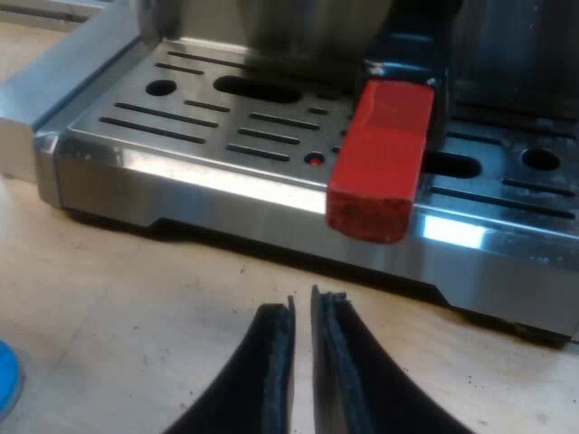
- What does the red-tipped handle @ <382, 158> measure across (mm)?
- 22 mm.
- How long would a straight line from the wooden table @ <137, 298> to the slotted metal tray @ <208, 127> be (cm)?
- 10.3 cm.
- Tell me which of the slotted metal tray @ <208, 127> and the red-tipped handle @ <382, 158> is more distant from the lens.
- The slotted metal tray.
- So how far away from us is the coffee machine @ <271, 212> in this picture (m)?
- 0.278 m.
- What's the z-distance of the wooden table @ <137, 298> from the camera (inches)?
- 11.7 in.
